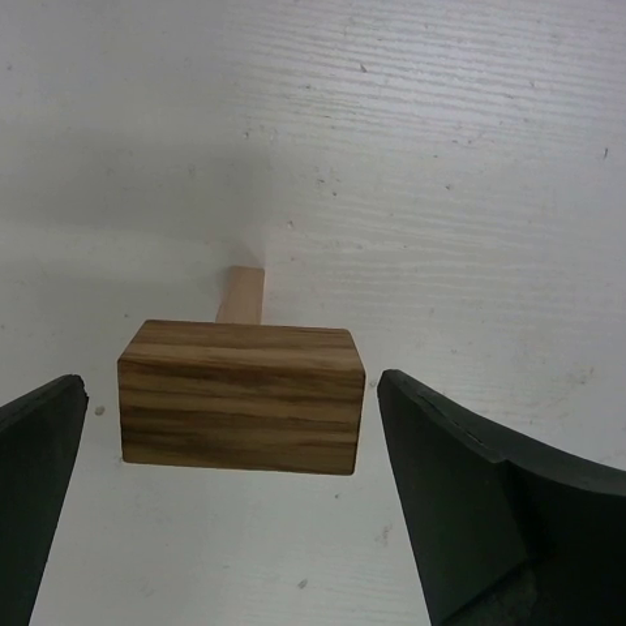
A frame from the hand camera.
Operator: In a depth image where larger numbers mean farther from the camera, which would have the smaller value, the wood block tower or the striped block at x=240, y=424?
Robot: the striped block
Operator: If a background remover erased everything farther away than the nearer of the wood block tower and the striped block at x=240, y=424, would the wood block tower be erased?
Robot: yes
